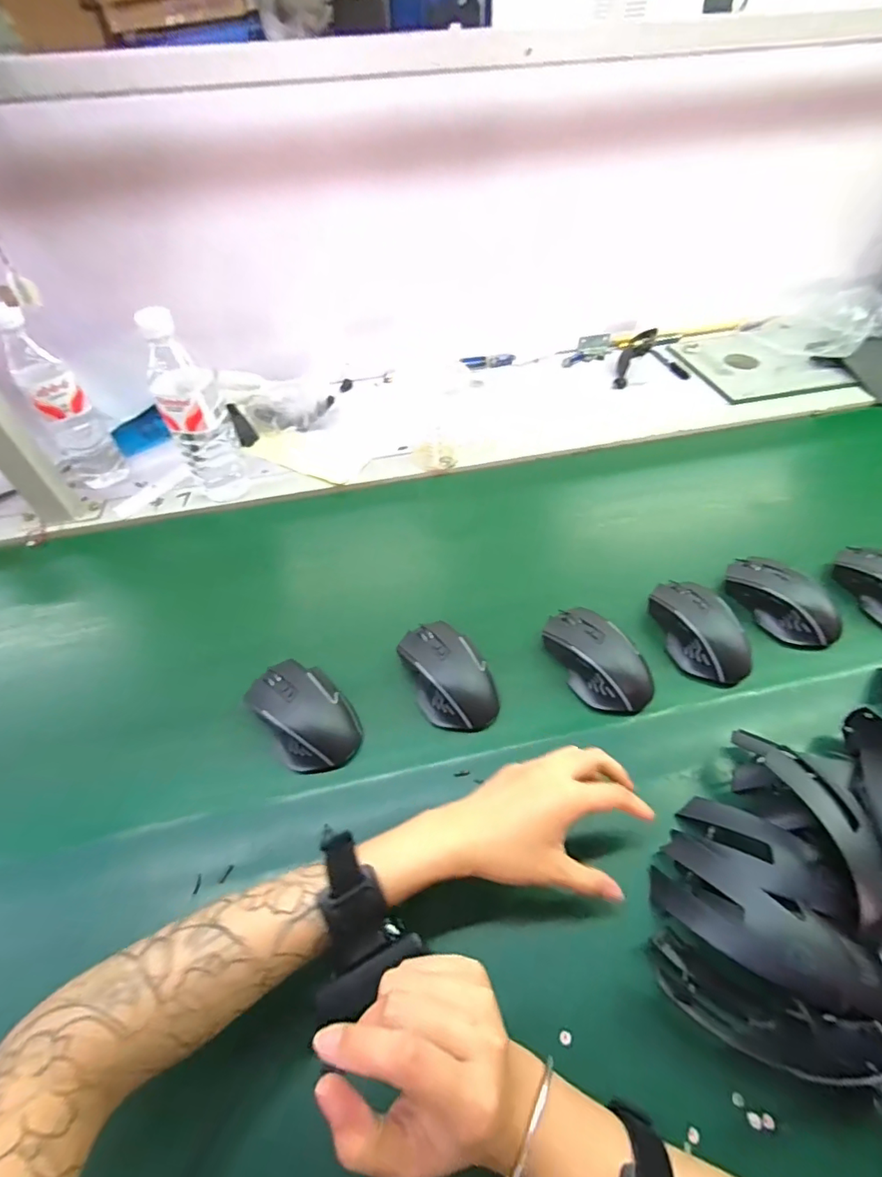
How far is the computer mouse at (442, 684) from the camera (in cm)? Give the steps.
Opposite edges: (426, 624), (474, 732)
Actual span: about 11.3 cm
Apparent span = sqrt((474 - 426)^2 + (732 - 624)^2) = 118 px
Focal length: about 510 px
Distance from the camera = focal length * actual span / apparent span = 510 * 11.3 / 118 = 48.8 cm
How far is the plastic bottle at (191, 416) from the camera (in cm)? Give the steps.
Opposite edges: (146, 307), (232, 500)
Actual span: about 25.3 cm
Apparent span = sqrt((232 - 146)^2 + (500 - 307)^2) = 211 px
Distance from the camera = focal length * actual span / apparent span = 510 * 25.3 / 211 = 61.2 cm
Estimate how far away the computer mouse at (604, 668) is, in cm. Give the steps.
Opposite edges: (561, 611), (636, 714)
Actual span: about 12.2 cm
Apparent span = sqrt((636 - 561)^2 + (714 - 611)^2) = 127 px
Distance from the camera = focal length * actual span / apparent span = 510 * 12.2 / 127 = 49.0 cm
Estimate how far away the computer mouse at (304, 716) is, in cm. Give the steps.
Opposite edges: (272, 666), (341, 767)
Actual span: about 11.1 cm
Apparent span = sqrt((341 - 272)^2 + (767 - 666)^2) = 122 px
Distance from the camera = focal length * actual span / apparent span = 510 * 11.1 / 122 = 46.4 cm
